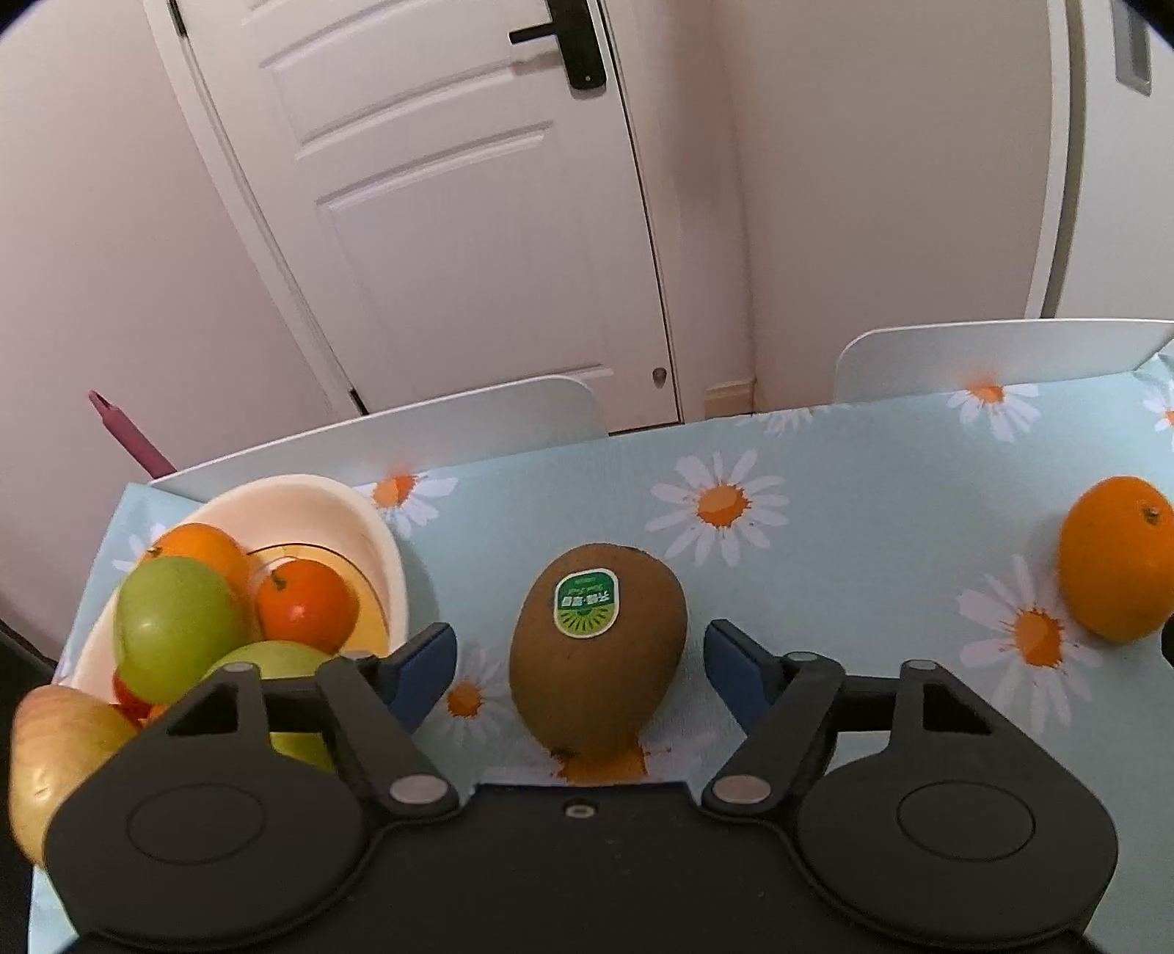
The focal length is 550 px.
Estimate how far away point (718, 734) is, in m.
0.148
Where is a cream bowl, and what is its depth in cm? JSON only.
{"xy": [371, 544], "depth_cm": 18.6}
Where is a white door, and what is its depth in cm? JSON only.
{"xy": [456, 206], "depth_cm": 92.6}
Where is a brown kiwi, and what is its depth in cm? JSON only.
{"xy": [599, 650], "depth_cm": 13.8}
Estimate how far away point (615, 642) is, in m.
0.139
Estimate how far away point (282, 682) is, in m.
0.089
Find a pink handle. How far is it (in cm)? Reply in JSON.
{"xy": [129, 434], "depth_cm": 33.7}
